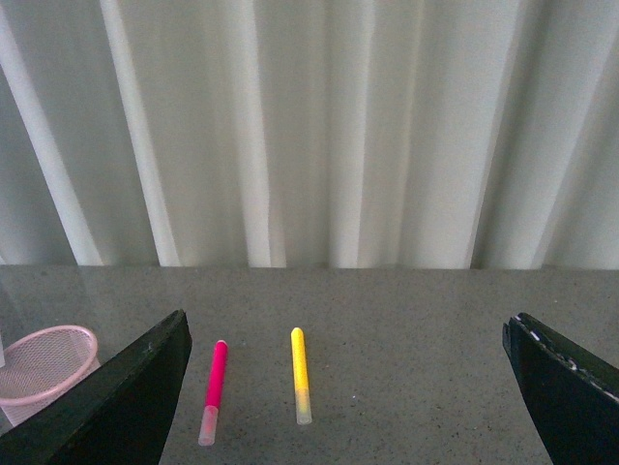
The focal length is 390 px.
Q1. How far off is the point at (279, 340) from whoever took this picture in centimeters? A rough figure will do.
A1. 50

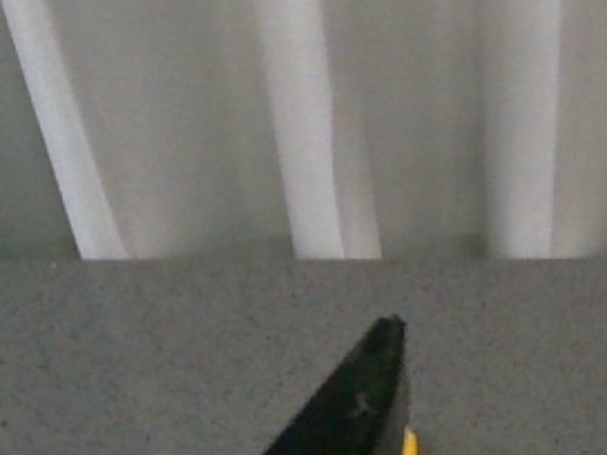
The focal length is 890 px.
Q2. How far off is the point at (344, 177) from whoever took this picture in centimeters? A rough figure will do.
A2. 60

